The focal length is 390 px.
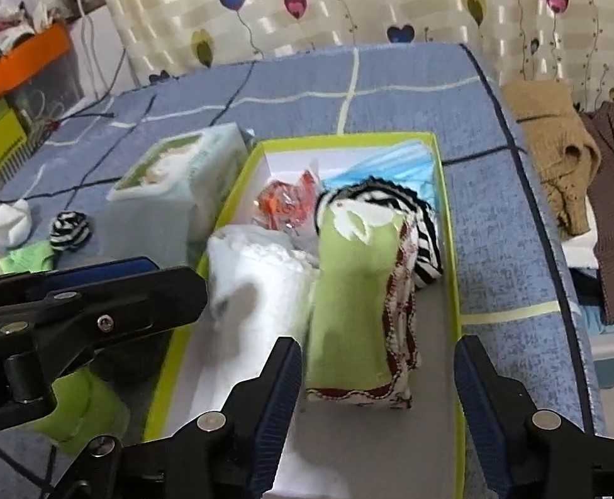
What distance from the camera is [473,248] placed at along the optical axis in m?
0.244

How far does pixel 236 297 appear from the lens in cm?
18.9

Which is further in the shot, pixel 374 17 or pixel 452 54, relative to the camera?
pixel 374 17

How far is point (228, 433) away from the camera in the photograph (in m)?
0.077

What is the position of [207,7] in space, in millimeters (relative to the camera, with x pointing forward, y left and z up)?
(556, 187, 407)

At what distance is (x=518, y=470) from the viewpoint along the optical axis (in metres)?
0.060

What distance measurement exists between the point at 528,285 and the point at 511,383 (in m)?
0.151

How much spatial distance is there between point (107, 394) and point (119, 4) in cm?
66.0

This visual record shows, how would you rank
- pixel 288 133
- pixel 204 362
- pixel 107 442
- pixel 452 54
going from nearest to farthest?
pixel 107 442, pixel 204 362, pixel 288 133, pixel 452 54

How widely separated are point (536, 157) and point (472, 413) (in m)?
0.443

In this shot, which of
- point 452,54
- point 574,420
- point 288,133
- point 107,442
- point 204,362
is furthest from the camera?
point 452,54

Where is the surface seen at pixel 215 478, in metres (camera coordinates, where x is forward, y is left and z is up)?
(0.067, 0.020, -0.046)

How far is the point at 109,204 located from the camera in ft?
0.836

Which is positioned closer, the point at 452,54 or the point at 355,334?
the point at 355,334

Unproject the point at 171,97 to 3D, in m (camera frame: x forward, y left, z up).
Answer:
(0.566, 0.227, 0.239)

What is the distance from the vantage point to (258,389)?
3.71 inches

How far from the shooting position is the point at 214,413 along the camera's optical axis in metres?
0.082

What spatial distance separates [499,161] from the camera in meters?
0.285

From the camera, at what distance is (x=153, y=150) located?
30.7 cm

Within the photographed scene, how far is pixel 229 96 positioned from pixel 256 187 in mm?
257

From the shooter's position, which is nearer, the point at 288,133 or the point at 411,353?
the point at 411,353

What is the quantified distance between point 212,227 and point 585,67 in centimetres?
74.3

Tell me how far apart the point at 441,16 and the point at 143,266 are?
633mm
